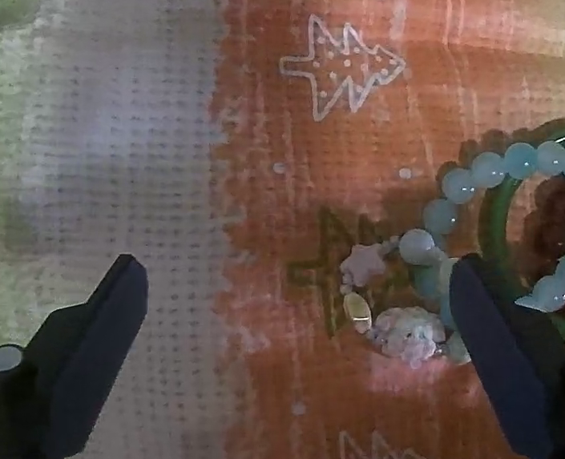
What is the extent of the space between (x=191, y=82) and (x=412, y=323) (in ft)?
0.334

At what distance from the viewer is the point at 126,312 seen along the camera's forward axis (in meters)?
0.103

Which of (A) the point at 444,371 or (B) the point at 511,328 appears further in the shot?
(A) the point at 444,371

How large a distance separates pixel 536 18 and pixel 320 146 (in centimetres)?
10.1

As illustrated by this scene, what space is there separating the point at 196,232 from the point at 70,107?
5.8 cm

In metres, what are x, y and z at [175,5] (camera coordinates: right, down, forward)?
(-0.037, -0.075, 0.152)

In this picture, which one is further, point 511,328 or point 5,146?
point 5,146

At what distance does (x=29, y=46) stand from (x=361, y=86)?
117 millimetres

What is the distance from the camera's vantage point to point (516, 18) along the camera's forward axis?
0.159 metres

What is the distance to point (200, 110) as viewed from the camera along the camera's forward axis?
150mm

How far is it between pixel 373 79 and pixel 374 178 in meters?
0.034

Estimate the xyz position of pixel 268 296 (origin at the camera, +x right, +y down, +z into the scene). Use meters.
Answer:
(-0.004, 0.020, 0.146)

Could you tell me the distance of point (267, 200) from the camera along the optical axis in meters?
0.149

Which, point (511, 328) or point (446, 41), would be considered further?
point (446, 41)

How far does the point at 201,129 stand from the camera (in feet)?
0.492

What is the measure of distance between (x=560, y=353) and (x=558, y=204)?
9.7 cm

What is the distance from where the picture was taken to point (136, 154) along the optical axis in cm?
14.7

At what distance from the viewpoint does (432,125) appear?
156mm

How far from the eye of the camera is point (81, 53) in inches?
5.81

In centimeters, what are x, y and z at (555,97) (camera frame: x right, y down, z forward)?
(10.1, -4.5, 15.7)

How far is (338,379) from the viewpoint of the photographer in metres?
0.144
